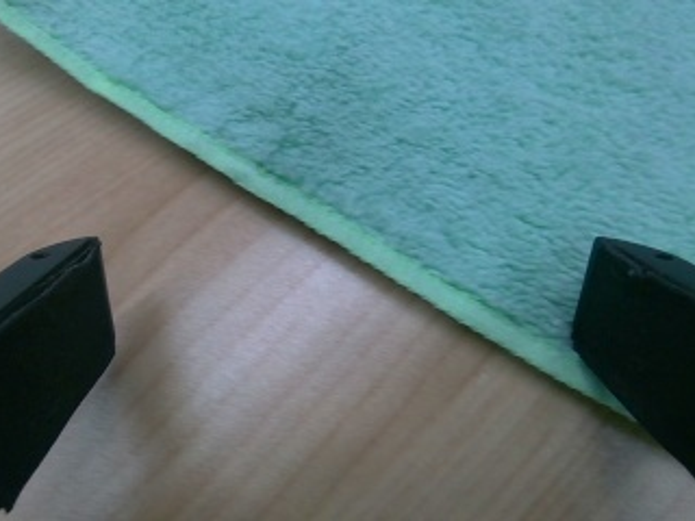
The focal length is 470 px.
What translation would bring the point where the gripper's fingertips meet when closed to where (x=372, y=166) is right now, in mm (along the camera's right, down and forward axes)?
(4, -25, 4)

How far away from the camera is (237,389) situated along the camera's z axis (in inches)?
3.76

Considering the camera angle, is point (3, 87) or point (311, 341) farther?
point (3, 87)

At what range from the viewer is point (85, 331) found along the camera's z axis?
2.90 inches

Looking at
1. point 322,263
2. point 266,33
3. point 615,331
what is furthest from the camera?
point 266,33

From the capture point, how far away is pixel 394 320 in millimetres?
103

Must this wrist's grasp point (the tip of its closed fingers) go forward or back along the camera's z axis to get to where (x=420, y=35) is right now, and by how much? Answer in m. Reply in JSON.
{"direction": "forward", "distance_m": 0.020}

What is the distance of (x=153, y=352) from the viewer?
0.098m

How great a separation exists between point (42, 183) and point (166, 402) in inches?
2.56

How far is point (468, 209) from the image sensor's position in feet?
0.368

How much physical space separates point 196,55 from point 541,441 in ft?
0.414

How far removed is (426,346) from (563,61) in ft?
0.289

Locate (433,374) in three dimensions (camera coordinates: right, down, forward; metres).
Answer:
(0.017, 0.023, 0.099)

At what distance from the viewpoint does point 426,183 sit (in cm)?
11.4

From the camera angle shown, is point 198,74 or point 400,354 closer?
point 400,354

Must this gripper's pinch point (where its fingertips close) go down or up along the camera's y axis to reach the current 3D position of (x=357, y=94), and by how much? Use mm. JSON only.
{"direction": "up", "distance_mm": 45}

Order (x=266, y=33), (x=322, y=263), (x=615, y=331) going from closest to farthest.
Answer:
(x=615, y=331)
(x=322, y=263)
(x=266, y=33)

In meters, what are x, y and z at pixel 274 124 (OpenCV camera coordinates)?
(-0.019, -0.035, 0.119)

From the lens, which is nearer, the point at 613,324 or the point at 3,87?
the point at 613,324

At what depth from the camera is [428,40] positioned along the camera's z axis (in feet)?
0.432

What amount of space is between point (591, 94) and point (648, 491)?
0.094 meters

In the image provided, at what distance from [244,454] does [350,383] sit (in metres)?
0.025

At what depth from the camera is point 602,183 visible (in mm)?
106

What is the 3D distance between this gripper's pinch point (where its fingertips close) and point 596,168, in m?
0.062

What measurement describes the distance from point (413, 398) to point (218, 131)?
8.0 cm

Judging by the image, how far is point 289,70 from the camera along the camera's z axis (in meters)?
0.126

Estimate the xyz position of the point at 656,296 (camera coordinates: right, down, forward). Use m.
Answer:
(0.046, 0.005, 0.073)
